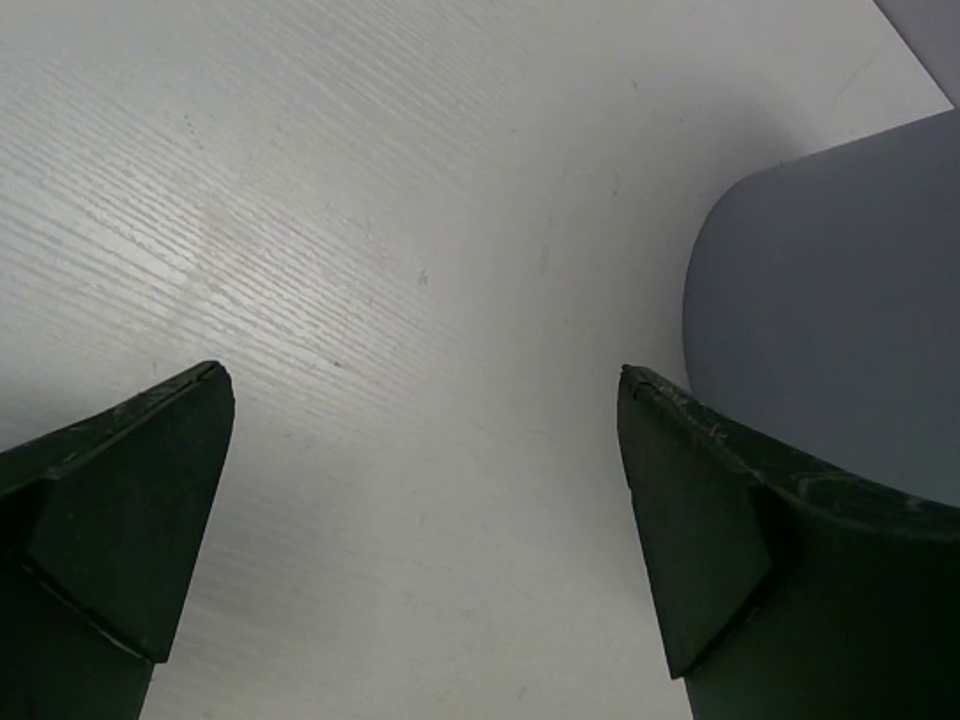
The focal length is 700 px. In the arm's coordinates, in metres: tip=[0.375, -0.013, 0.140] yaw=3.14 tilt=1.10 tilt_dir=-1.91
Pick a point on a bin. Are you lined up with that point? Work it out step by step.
Bin: at (884, 296)
Where the gripper would land if lowered straight down: (251, 379)
Offset right in the image ≈ 0.222 m
Offset up in the image ≈ 0.033 m
Image right, in the arm's axes = (cos(yaw), sin(yaw)) = (cos(3.14), sin(3.14)) = (-1.000, 0.002)
Image up, in the arm's axes = (-sin(yaw), cos(yaw)) = (-0.002, -1.000)
Move = offset right × image right + offset up × image up = 0.222 × (-1.000, 0.002) + 0.033 × (-0.002, -1.000) = (-0.222, -0.033) m
Target = tip + move = (0.375, -0.013) + (-0.222, -0.033) = (0.153, -0.046) m
Distance to move = √((-0.222)² + (-0.033)²) = 0.224 m
Lined up (within 0.02 m)? 0.224 ≥ 0.02, so no
